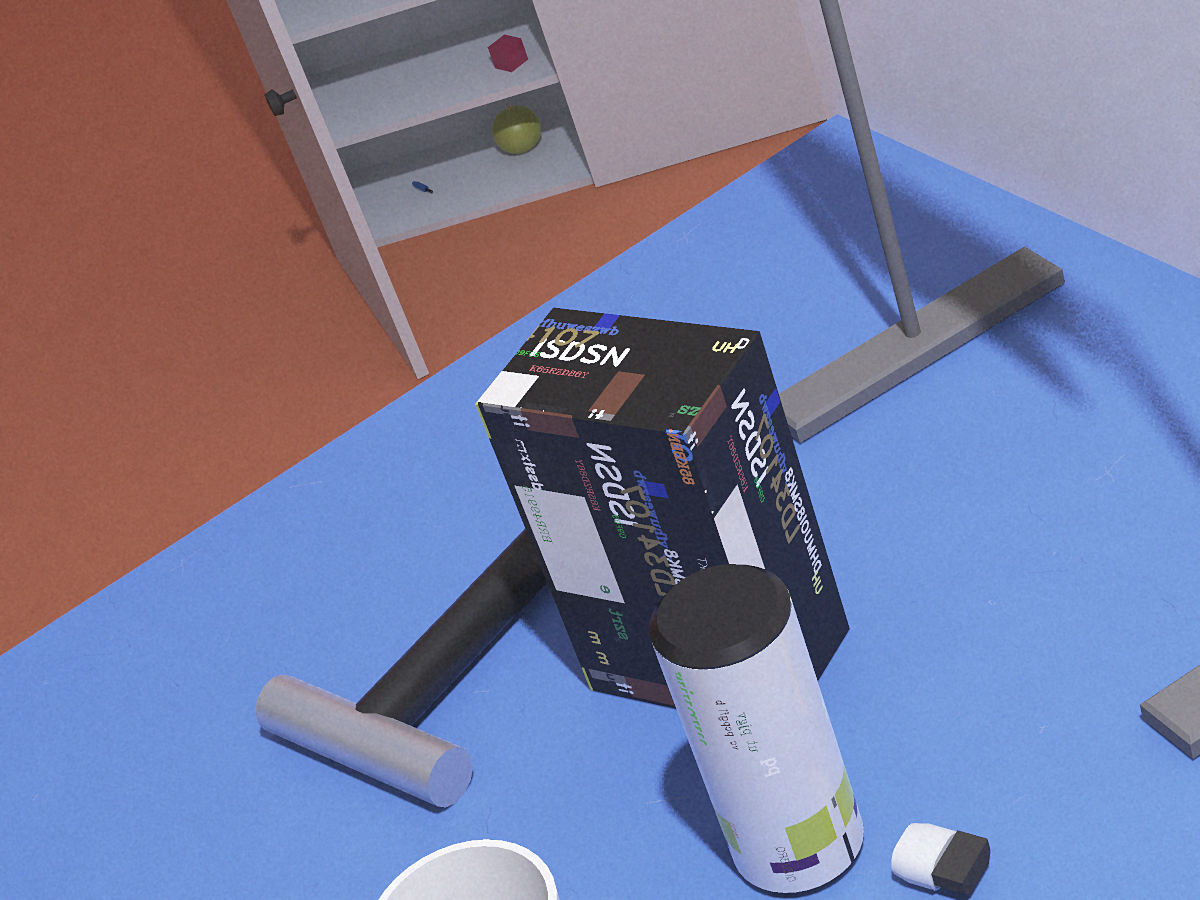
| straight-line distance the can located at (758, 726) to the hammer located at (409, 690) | 23.2 cm |
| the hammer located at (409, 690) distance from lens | 104.5 cm |
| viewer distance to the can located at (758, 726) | 86.1 cm |
